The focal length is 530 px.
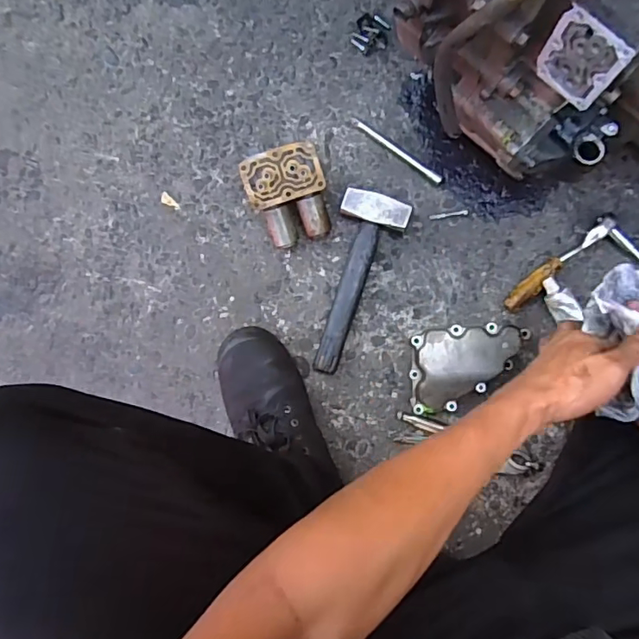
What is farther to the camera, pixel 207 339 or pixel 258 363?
pixel 207 339

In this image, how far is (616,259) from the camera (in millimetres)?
683

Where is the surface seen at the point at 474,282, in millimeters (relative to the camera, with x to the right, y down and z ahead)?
(209, -49, 710)

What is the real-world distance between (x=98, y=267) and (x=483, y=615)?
0.650 metres

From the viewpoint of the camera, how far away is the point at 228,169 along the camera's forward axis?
75.5 centimetres

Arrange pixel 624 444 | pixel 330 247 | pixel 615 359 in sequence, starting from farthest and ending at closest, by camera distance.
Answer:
pixel 330 247
pixel 624 444
pixel 615 359

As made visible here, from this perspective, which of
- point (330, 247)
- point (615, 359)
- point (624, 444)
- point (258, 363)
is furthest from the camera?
point (330, 247)

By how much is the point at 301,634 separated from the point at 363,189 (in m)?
0.570

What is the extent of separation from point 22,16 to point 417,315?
0.749 metres

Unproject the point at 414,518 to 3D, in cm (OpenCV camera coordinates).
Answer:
(5.9, 12.3, 32.5)

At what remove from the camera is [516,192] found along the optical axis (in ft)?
2.332

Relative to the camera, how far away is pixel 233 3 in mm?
766

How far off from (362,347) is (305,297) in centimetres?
10.5

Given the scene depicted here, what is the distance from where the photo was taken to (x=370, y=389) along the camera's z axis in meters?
0.715

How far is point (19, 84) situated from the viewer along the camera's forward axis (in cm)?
79.8

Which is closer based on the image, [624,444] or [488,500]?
[624,444]

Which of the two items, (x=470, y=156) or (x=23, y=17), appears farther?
(x=23, y=17)

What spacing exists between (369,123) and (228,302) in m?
0.318

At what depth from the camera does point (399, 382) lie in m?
0.709

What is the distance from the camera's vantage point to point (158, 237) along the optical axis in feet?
2.478

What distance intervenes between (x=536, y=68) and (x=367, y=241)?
27.8cm

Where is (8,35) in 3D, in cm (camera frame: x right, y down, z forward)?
(-47.6, -43.4, 80.5)

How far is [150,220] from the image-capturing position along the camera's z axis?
758mm
